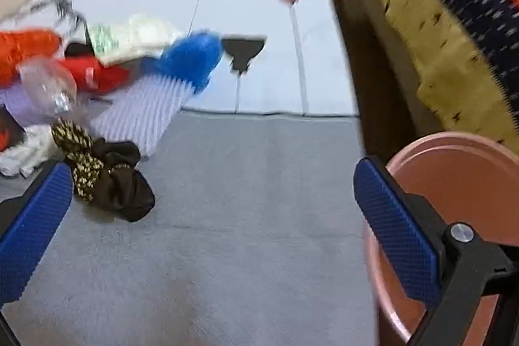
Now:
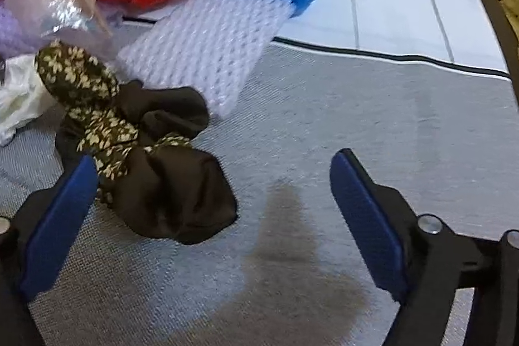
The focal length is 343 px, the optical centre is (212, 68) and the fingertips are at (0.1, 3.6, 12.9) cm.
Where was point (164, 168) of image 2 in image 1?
[116, 177]
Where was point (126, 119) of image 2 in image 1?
[97, 157]
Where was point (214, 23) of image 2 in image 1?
[144, 102]
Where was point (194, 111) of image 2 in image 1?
[132, 152]
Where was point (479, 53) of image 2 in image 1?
[331, 104]
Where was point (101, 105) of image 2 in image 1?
[83, 151]
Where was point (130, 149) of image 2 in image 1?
[100, 172]
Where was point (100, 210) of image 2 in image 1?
[85, 203]
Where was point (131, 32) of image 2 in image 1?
[97, 109]
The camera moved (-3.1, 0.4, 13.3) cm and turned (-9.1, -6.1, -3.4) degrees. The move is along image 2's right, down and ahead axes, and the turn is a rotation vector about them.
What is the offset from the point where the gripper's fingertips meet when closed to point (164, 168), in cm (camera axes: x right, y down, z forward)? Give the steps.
Same point in image 1: (116, 177)
Lens distortion: too large to triangulate
Depth ≈ 10.7 cm
Right of the camera = (x − centre x) × depth / focal length = (164 − 212) × 10.7 / 343 = -1.5 cm
Down from the camera = (y − centre y) × depth / focal length = (168 − 68) × 10.7 / 343 = 3.1 cm
From the fingertips = (right, down, depth) − fingertips = (-1.5, 3.1, 10.7) − (0.1, 3.6, 12.9) = (-1.6, -0.5, -2.2) cm
Is that point where the fingertips would close? yes
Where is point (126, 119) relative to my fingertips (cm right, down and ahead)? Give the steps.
Same point in image 1: (97, 157)
Lens distortion: too large to triangulate
Depth ≈ 13.2 cm
Right of the camera = (x − centre x) × depth / focal length = (126 − 212) × 13.2 / 343 = -3.3 cm
Down from the camera = (y − centre y) × depth / focal length = (119 − 68) × 13.2 / 343 = 2.0 cm
From the fingertips = (right, down, depth) − fingertips = (-3.3, 2.0, 13.2) − (0.1, 3.6, 12.9) = (-3.4, -1.6, 0.3) cm
Is that point where the fingertips would close? maybe
